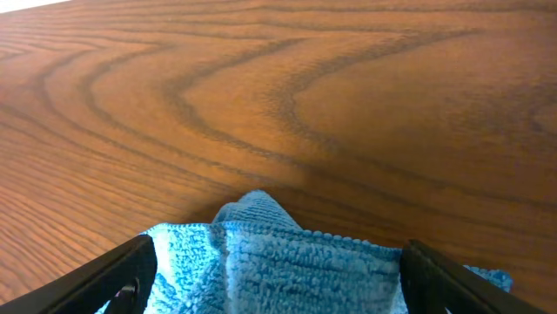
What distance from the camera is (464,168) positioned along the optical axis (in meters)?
0.120

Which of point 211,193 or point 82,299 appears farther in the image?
point 211,193

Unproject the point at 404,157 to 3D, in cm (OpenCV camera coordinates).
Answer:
(6.0, 0.1, 13.1)

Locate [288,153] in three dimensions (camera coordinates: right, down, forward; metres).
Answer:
(0.007, -0.001, 0.157)

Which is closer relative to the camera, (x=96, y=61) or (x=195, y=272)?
(x=195, y=272)

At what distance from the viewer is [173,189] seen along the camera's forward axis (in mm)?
186

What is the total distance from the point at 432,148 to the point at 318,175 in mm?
55

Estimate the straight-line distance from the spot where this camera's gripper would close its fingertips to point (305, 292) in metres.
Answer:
0.017

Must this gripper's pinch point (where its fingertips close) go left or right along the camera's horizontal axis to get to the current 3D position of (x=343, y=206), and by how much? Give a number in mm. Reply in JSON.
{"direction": "right", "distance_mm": 33}

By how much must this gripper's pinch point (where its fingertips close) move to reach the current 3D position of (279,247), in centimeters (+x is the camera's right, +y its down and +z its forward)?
(0.2, -0.3, 0.5)

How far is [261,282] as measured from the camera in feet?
0.332

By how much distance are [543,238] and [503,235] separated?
0.039ft

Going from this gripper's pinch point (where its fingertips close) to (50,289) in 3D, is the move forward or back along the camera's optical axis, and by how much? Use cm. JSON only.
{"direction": "back", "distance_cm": 3.6}

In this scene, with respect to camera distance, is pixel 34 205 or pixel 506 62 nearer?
pixel 506 62

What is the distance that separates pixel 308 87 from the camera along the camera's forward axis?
0.162 metres

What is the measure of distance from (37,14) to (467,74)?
473 millimetres

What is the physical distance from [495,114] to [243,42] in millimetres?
149

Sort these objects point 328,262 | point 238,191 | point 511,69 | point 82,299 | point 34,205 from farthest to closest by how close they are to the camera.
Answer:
point 34,205 > point 238,191 > point 511,69 > point 328,262 > point 82,299

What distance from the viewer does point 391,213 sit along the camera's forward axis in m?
0.128

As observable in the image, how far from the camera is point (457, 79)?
0.426 feet

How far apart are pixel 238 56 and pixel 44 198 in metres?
0.216

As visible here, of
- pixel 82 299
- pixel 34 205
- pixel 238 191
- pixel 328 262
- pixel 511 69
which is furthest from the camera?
pixel 34 205

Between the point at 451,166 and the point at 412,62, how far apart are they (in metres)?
0.055

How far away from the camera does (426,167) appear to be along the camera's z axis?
0.126m

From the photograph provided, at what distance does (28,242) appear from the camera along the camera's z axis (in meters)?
0.241

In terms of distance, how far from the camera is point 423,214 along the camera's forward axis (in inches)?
4.83

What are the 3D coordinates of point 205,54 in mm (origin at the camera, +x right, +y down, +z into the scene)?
(-51, -73, 204)
